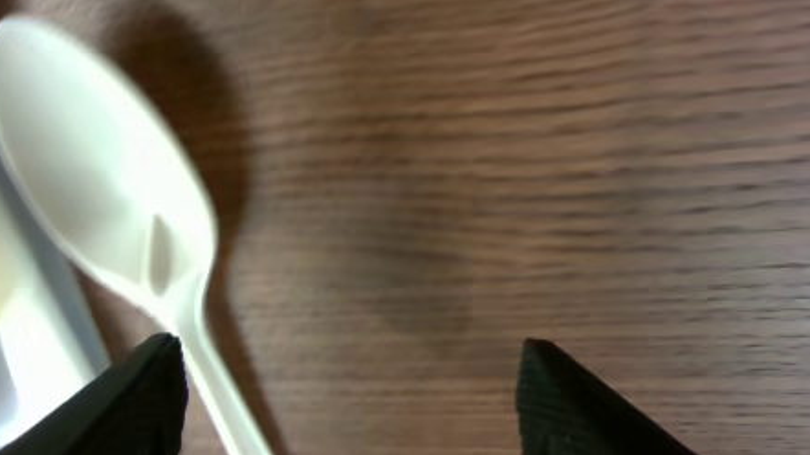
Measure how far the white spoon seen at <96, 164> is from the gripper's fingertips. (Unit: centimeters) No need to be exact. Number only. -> 6
